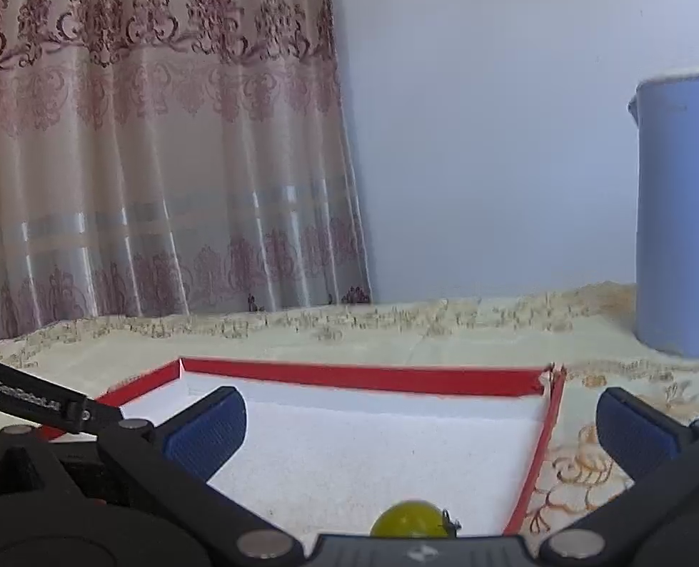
The front-to-back separation from the surface at column 578, row 168 back to the surface at column 469, row 176 is 18 centimetres.
The distance between the lens and the tomato at column 407, row 520 is 20 centimetres.
In this image, the depth of the surface at column 12, row 146 is roughly 90 centimetres.
The scene depth at the surface at column 435, row 282 is 132 centimetres.
The surface at column 248, row 16 appears at a camera distance of 125 centimetres.
The scene depth at the surface at column 274, row 273 is 135 centimetres.
